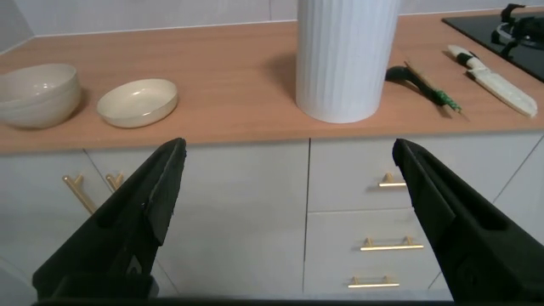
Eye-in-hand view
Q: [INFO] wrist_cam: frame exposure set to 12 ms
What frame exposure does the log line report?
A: The log line reports a frame exposure of 12 ms.
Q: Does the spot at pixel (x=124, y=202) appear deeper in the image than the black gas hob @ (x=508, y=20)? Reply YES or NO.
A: NO
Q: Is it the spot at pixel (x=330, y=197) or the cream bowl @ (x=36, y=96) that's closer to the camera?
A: cream bowl @ (x=36, y=96)
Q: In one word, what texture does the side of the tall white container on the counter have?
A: Ribbed
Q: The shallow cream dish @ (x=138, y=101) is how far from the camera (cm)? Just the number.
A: 49.8
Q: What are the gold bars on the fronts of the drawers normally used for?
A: Pulling the drawers open
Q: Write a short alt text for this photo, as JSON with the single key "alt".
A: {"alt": "A kitchen counter with two pale bowls, a tall white container and utensils, above white cabinets, with black gripper fingers in front."}
